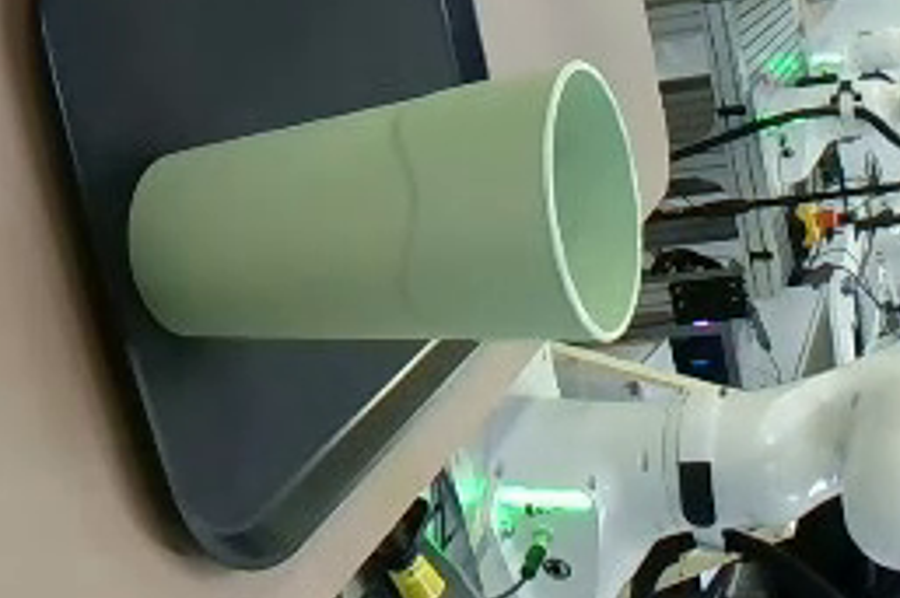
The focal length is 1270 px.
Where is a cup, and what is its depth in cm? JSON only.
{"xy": [453, 215], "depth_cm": 35.3}
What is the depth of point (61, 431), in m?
0.359
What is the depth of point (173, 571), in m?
0.401
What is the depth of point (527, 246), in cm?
34.6
